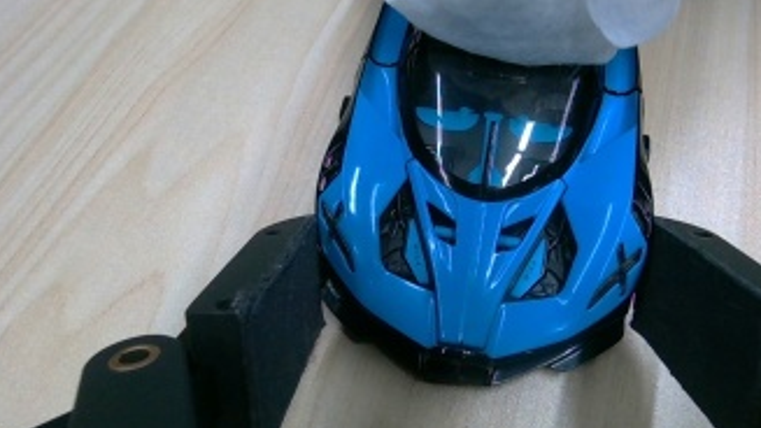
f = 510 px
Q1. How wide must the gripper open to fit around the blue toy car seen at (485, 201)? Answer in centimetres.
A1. Approximately 5.8 cm.

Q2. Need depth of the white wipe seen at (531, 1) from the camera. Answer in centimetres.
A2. I'd say 8.4 cm.

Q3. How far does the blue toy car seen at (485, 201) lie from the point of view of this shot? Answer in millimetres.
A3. That's 88 mm.

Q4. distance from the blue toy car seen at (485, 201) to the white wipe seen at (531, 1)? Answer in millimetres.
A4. That's roughly 34 mm.

